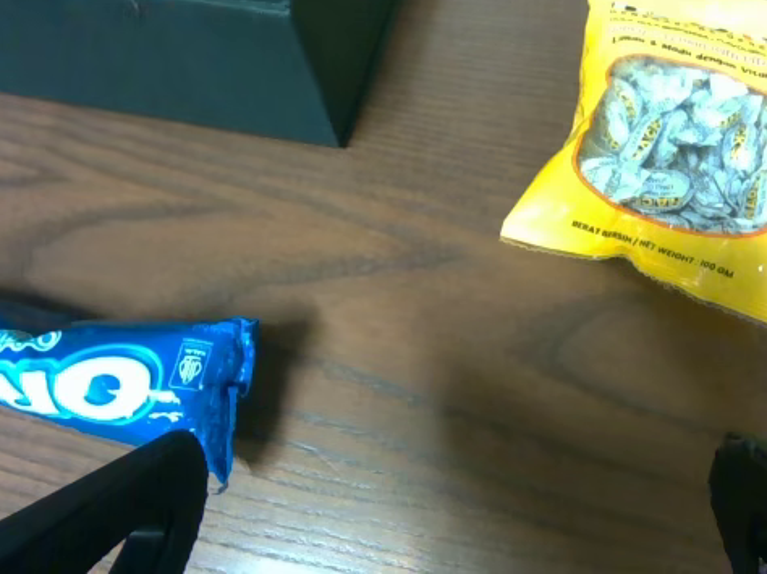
**To shift a digital zoom from framing the yellow packet @ (659, 191) to framing the Oreo packet @ (127, 380), which horizontal direction must the view pan in the image, right or left?**
Left.

**If the picture were rotated 90 degrees clockwise, would the yellow packet @ (659, 191) appear below or above the Oreo packet @ (127, 380)?**
Below.

